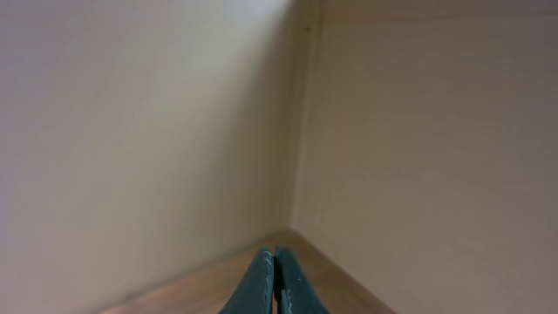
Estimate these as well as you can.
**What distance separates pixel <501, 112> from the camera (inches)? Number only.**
18.6

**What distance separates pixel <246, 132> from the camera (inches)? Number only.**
29.1

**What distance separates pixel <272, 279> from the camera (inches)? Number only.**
3.0

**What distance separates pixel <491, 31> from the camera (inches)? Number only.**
18.4

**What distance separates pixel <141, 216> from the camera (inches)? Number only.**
25.3

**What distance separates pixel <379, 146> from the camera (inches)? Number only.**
26.3

